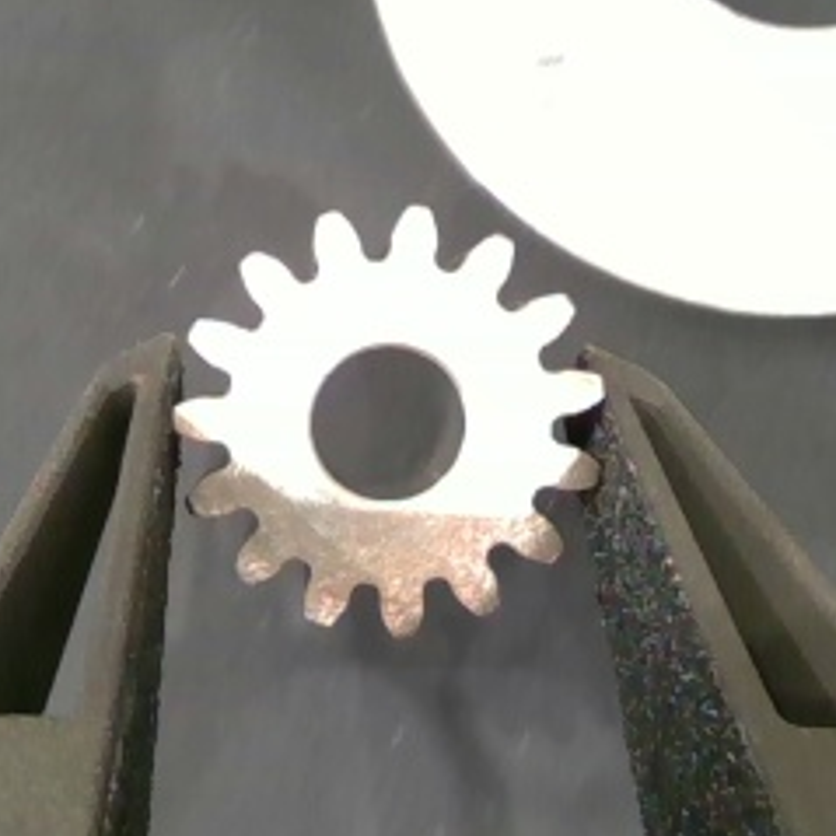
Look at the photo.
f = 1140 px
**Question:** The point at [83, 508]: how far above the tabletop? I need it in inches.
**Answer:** It's 3.7 inches up.

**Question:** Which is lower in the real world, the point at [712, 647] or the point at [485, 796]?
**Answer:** The point at [485, 796] is lower.

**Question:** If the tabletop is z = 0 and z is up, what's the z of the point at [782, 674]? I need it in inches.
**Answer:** It's 4.0 inches up.

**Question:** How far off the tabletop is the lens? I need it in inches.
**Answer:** The camera is at 7.5 inches.

